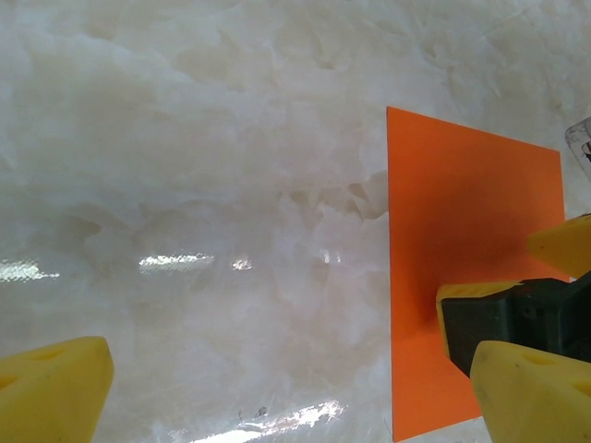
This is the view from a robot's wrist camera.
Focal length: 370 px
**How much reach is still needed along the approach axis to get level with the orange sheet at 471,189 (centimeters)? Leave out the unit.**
16.0

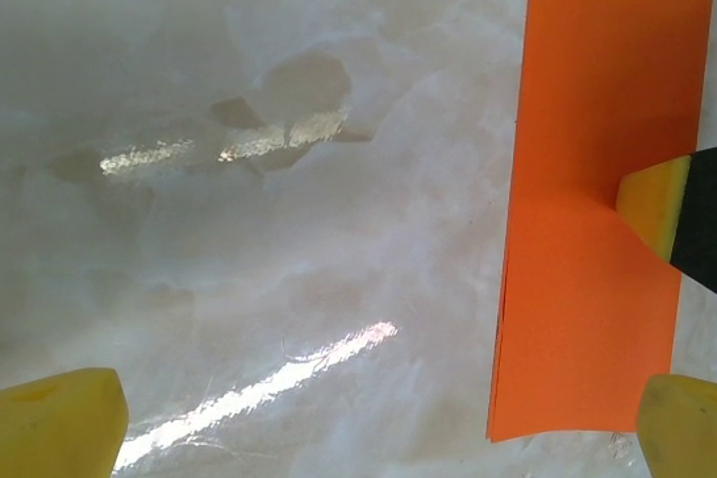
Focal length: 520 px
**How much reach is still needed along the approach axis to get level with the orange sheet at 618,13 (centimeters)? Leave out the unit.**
15.7

